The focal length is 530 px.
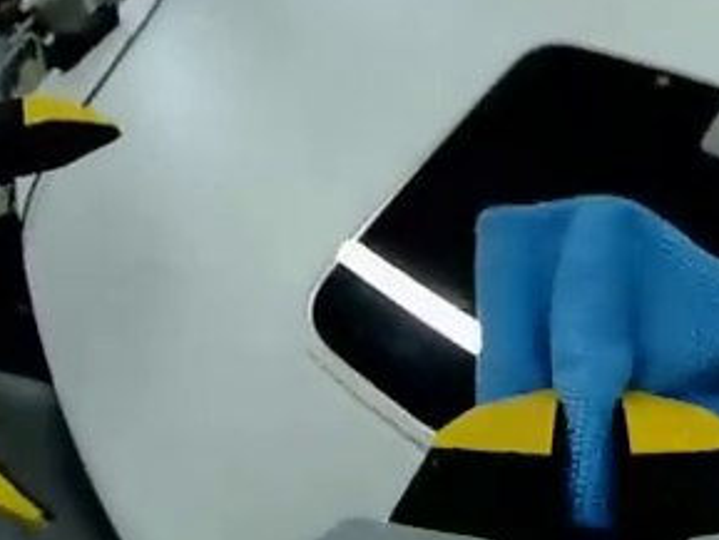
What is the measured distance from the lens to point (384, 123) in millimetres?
227

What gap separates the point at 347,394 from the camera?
16.7 cm

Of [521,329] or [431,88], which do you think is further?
[431,88]

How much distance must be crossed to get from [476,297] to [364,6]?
22.1 cm

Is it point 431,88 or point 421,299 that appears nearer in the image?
point 421,299

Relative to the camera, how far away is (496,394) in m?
0.129

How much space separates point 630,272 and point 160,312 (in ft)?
0.637

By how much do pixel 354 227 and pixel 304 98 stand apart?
0.324 feet

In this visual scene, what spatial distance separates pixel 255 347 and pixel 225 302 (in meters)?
0.028

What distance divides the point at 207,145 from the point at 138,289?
8.8cm

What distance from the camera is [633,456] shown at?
0.253 ft

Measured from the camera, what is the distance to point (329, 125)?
0.242m

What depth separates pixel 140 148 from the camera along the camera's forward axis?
12.53 inches

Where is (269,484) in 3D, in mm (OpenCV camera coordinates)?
(-35, 70, 164)

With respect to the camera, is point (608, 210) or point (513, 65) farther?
point (513, 65)

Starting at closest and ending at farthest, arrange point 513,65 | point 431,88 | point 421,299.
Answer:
point 421,299
point 513,65
point 431,88

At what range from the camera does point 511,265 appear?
13.6 centimetres

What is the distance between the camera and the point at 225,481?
0.171 meters

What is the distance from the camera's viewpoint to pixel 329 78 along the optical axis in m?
0.265

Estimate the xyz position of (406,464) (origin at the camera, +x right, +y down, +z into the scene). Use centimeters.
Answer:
(1.0, 5.6, 14.7)

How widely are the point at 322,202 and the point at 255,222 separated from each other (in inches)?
1.33

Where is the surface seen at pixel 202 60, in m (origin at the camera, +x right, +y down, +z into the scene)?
(-0.123, -0.138, 0.350)

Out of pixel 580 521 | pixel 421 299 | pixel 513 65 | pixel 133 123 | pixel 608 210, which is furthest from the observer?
pixel 133 123
